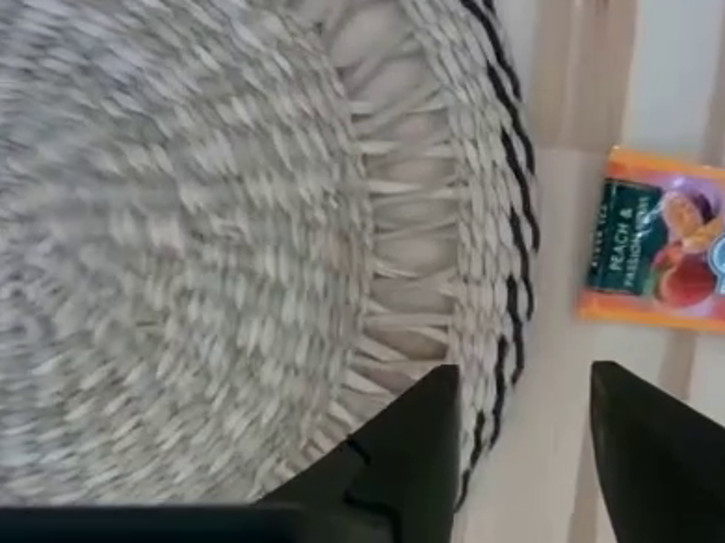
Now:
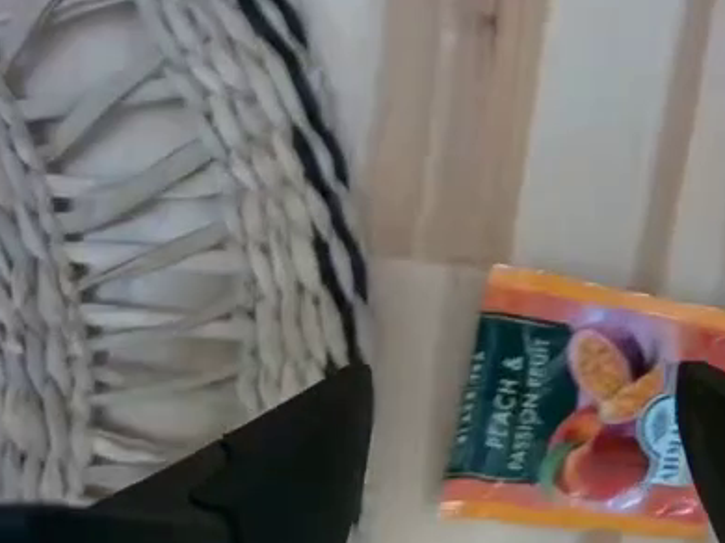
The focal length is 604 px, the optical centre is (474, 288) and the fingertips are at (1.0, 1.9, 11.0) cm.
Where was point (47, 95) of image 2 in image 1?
[347, 53]
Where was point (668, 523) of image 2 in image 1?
out of view
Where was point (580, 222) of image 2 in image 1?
[666, 118]
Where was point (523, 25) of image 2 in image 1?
out of view
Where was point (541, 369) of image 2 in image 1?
[644, 216]
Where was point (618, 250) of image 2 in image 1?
[691, 133]
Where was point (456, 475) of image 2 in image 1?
[589, 289]
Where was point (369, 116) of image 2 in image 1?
[530, 55]
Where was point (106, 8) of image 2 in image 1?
out of view
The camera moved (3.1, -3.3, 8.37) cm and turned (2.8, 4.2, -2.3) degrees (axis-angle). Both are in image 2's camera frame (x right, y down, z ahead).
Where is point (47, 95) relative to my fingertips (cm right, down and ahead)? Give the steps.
Match in image 1: (347, 53)
Lens distortion: small
Without the rotation = (347, 53) rotated by (-2.8, -4.2, 2.3) degrees = (312, 77)
Parallax in x = 312 - 47 = 265 px
Pixels from centre = 312 - 474 = -162 px
Depth = (focal length · move right - pixels from centre · move ahead) / parallax = (604 · 3.1 - (-162) · 8.37) / 265 = (1872.4 - (-1355.94)) / 265 = 3228.34 / 265 = 12.2 cm
Right of the camera ≈ -8.8 cm
Down from the camera ≈ -4.0 cm
From the fingertips = (right, down, depth) - fingertips = (-8.8, -4.0, 12.2) - (1.0, 1.9, 11.0) = (-9.8, -5.9, 1.2) cm
Between the fingers? no
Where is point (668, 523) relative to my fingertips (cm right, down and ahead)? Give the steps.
Match in image 1: out of view, so can't triangulate
Depth by eye ≈ 15.6 cm
Right of the camera = (x - centre x) · depth / focal length = (668 - 474) · 15.6 / 604 = 5.0 cm
Down from the camera = (y - centre y) · depth / focal length = (523 - 288) · 15.6 / 604 = 6.1 cm
From the fingertips = (right, down, depth) - fingertips = (5.0, 6.1, 15.6) - (1.0, 1.9, 11.0) = (4.0, 4.2, 4.6) cm
Between the fingers? no
